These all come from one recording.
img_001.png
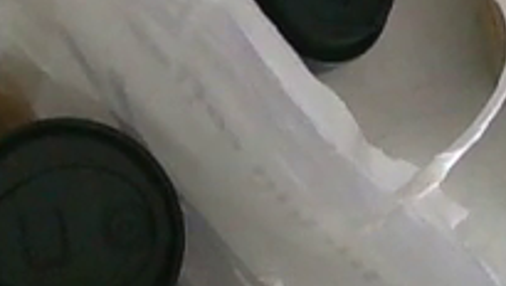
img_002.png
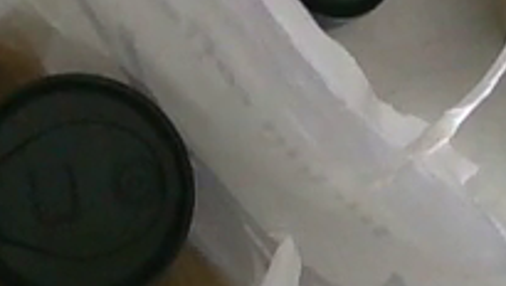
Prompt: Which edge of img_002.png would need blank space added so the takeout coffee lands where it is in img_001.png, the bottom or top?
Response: top

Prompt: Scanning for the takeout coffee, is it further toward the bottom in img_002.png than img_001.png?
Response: no

